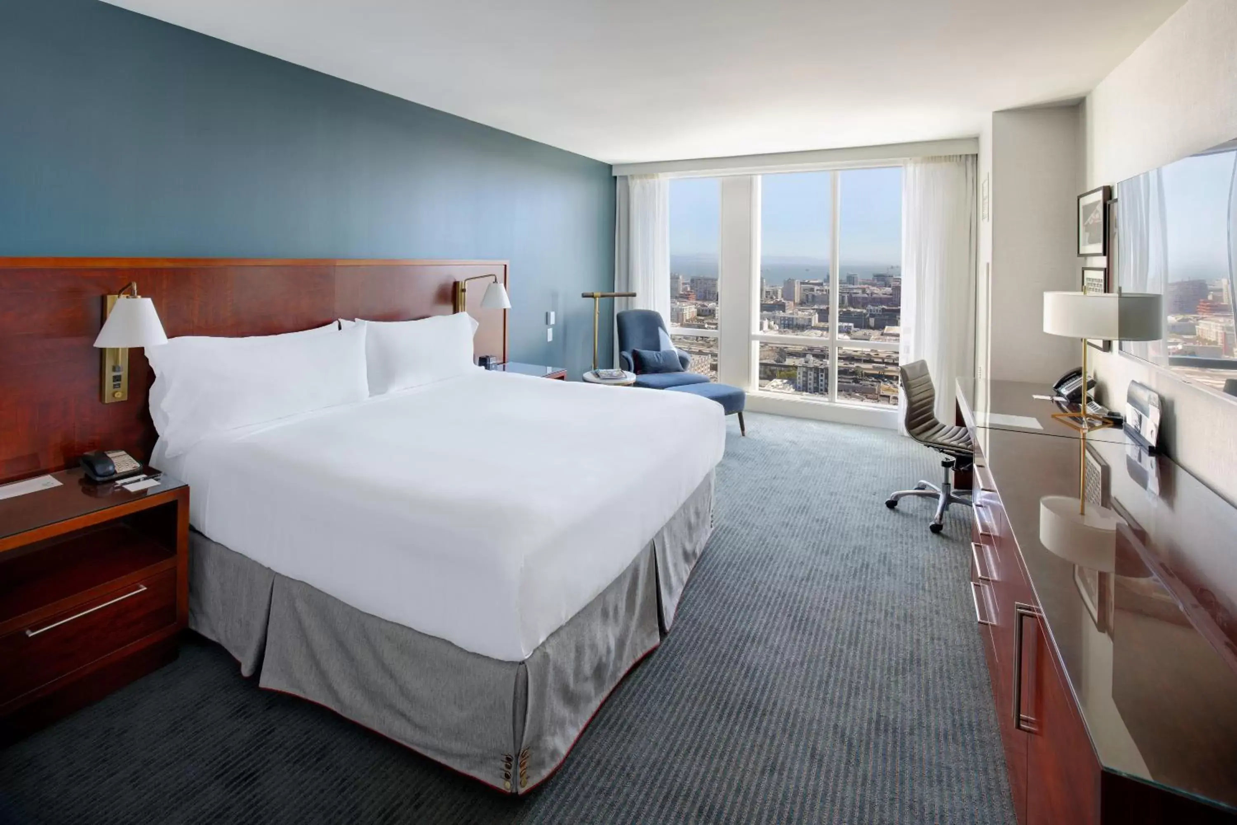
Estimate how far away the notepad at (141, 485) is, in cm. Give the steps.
Edge pixels: (124, 489), (159, 481)
Physical size across the view: about 12.8 cm
Size in pixels = sqrt((159 - 124)^2 + (489 - 481)^2) = 36 px
Focal length: about 640 px
Depth = focal length * physical size / size in pixels = 640 * 12.8 / 36 = 227.6 cm
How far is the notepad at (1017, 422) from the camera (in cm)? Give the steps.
Edge pixels: (985, 420), (1043, 426)
Physical size across the view: about 26.9 cm
Size in pixels = sqrt((1043 - 985)^2 + (426 - 420)^2) = 58 px
Depth = focal length * physical size / size in pixels = 640 * 26.9 / 58 = 296.8 cm
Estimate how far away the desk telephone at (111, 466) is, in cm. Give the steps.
Edge pixels: (83, 471), (139, 462)
Physical size across the view: about 20.9 cm
Size in pixels = sqrt((139 - 83)^2 + (471 - 462)^2) = 57 px
Depth = focal length * physical size / size in pixels = 640 * 20.9 / 57 = 234.7 cm
